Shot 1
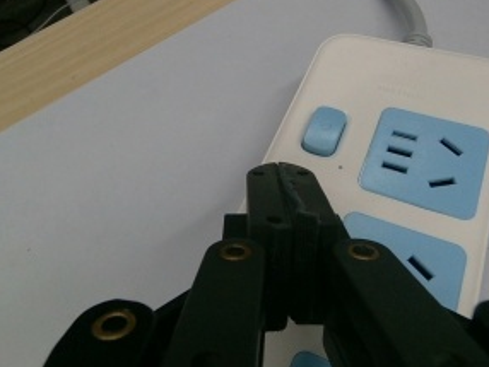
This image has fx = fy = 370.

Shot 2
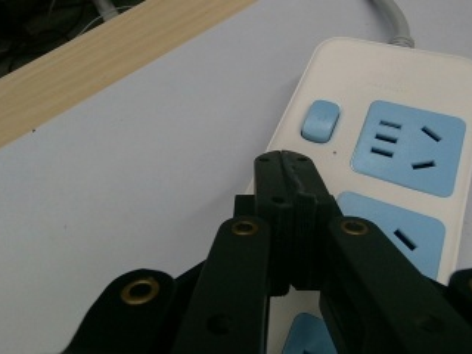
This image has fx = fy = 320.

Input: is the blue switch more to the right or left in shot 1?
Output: right
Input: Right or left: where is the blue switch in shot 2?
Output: right
